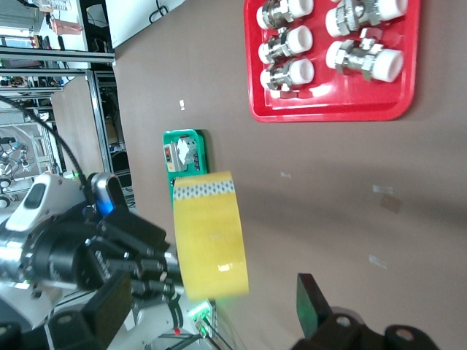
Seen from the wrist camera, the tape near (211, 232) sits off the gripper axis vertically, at 1.0 cm up.
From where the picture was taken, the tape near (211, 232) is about 21.6 cm away.
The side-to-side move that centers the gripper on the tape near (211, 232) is 0.7 cm to the left.
